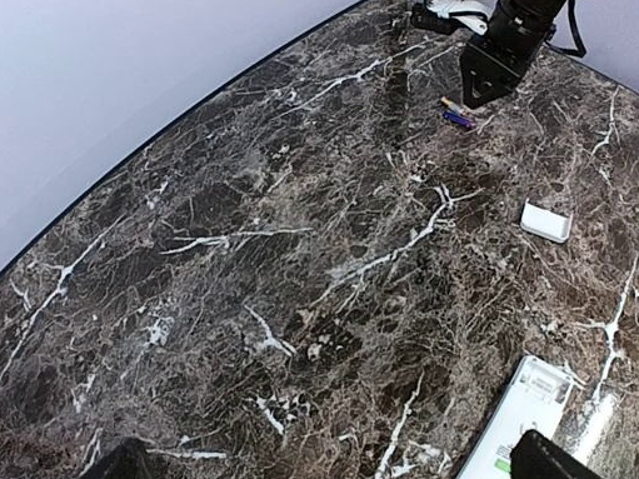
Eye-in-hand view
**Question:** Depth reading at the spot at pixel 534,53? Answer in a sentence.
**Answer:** The distance between the lens and the spot at pixel 534,53 is 37.0 cm.

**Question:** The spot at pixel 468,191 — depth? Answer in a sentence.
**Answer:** In this image, the depth of the spot at pixel 468,191 is roughly 45.4 cm.

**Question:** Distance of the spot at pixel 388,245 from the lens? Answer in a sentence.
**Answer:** Looking through the camera, the spot at pixel 388,245 is about 42.8 cm away.

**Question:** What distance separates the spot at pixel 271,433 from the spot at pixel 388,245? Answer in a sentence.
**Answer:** The segment joining the spot at pixel 271,433 and the spot at pixel 388,245 has a length of 21.3 cm.

